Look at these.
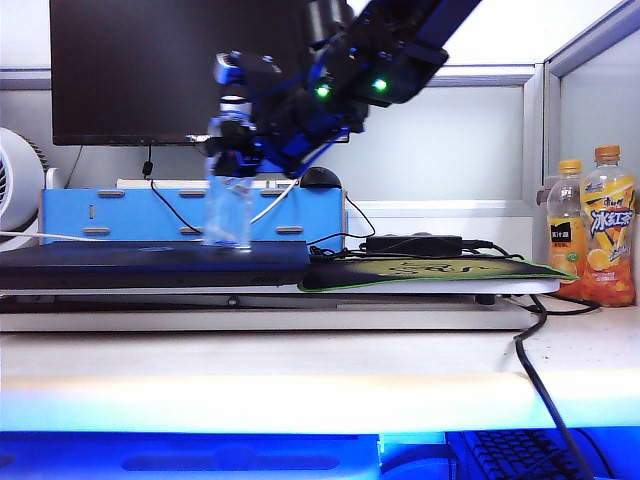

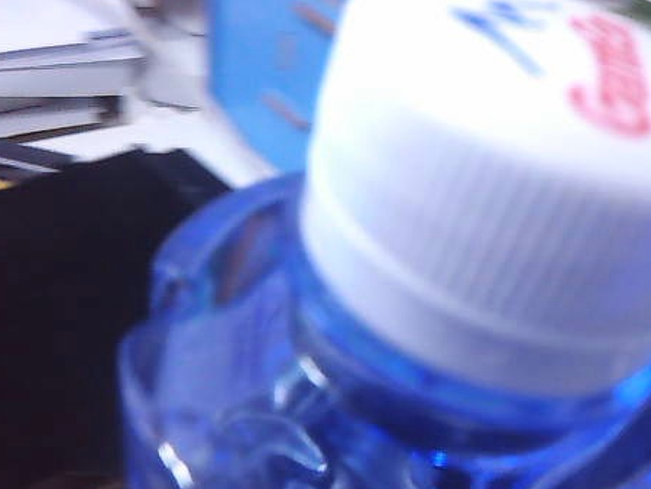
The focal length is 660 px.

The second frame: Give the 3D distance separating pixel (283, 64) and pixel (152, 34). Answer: approx. 215 millimetres
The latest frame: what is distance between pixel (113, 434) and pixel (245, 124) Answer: approx. 216 millimetres
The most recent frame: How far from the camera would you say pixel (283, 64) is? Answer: approx. 353 millimetres
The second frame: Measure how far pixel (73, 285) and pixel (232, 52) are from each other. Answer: approx. 171 millimetres
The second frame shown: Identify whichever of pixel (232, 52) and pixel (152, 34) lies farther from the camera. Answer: pixel (152, 34)
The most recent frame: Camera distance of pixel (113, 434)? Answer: approx. 228 millimetres
